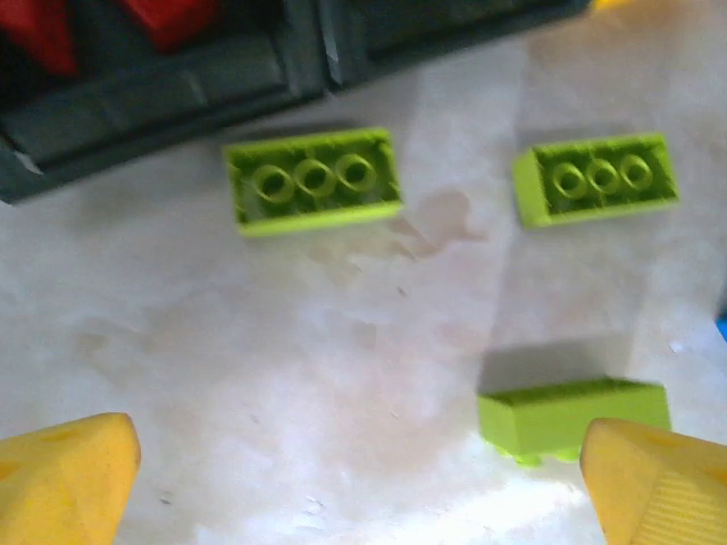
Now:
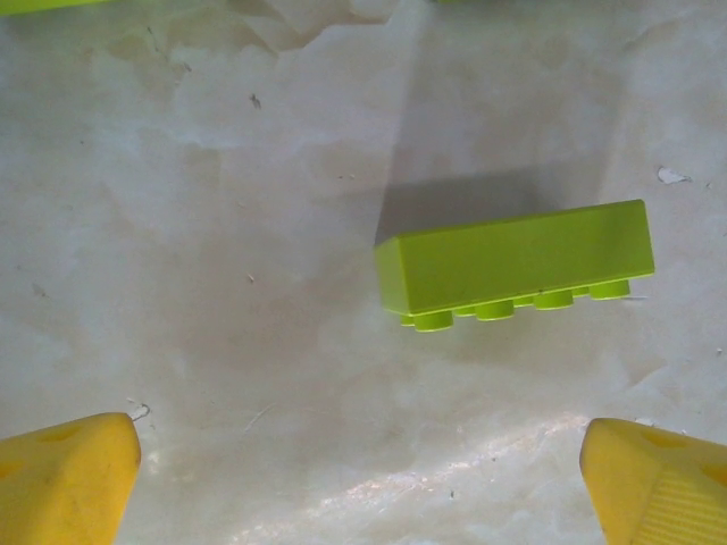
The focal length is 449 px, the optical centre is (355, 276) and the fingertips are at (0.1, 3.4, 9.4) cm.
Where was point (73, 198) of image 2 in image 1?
[279, 355]
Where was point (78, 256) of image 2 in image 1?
[282, 395]
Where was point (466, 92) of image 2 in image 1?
[539, 288]
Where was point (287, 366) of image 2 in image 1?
[416, 477]
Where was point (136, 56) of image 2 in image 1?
[325, 260]
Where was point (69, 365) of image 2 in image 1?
[272, 472]
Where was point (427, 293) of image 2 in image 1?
[530, 443]
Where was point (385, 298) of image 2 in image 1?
[490, 436]
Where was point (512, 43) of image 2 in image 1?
[571, 254]
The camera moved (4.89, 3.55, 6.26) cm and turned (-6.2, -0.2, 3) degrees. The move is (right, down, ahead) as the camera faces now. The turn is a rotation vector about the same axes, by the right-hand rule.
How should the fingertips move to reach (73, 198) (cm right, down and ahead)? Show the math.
Same point in image 1: (279, 355)
Lens distortion: small
Without the rotation = (279, 355) rotated by (6.2, 0.2, -3) degrees = (285, 309)
Parallax in x = 285 − 73 = 212 px
Pixels from centre = 285 − 355 = -70 px
Depth = (focal length × move right − pixels from centre × move ahead) / parallax = (449 × 4.89 − (-70) × 6.26) / 212 = (2195.61 − (-438.2)) / 212 = 2633.81 / 212 = 12.4 cm
Right of the camera ≈ -7.9 cm
Down from the camera ≈ -2.2 cm
From the fingertips = (right, down, depth) − fingertips = (-7.9, -2.2, 12.4) − (0.1, 3.4, 9.4) = (-8.0, -5.6, 3.0) cm
If I closed now, would that point be between the fingertips? no
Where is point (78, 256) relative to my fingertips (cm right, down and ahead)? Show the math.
Same point in image 1: (282, 395)
Lens distortion: small
Without the rotation = (282, 395) rotated by (6.2, 0.2, -3) degrees = (290, 348)
Parallax in x = 290 − 78 = 212 px
Pixels from centre = 290 − 355 = -65 px
Depth = (focal length × move right − pixels from centre × move ahead) / parallax = (449 × 4.89 − (-65) × 6.26) / 212 = (2195.61 − (-406.9)) / 212 = 2602.51 / 212 = 12.3 cm
Right of the camera = (x − centre x) × depth / focal length = (78 − 355) × 12.3 / 449 = -7.6 cm
Down from the camera = (y − centre y) × depth / focal length = (256 − 276) × 12.3 / 449 = -0.5 cm
From the fingertips = (right, down, depth) − fingertips = (-7.6, -0.5, 12.3) − (0.1, 3.4, 9.4) = (-7.7, -3.9, 2.9) cm
If I closed now, would that point be between the fingertips? no
